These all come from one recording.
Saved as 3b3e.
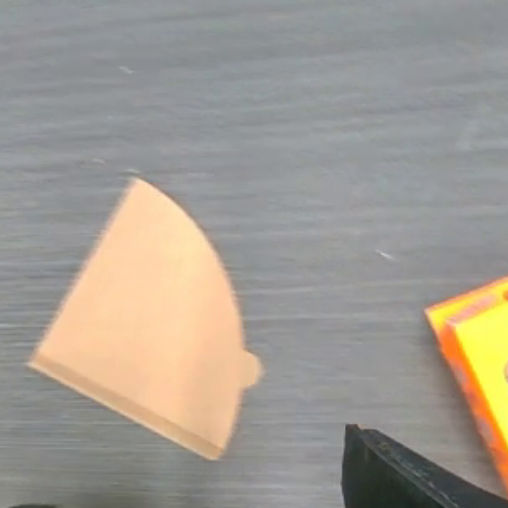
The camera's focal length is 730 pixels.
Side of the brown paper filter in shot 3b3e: left.
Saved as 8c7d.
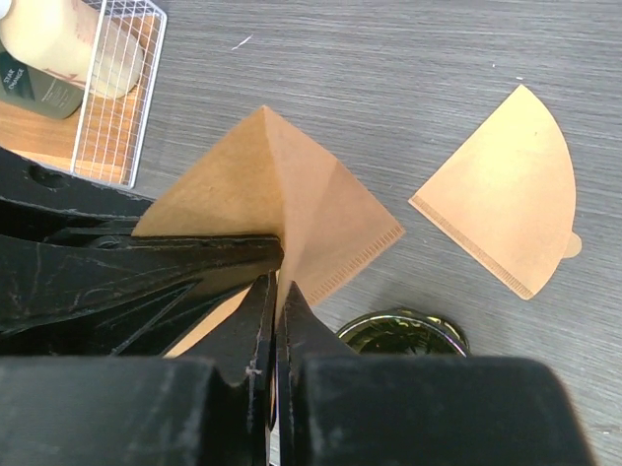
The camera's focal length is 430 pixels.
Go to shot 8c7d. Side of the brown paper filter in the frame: right.
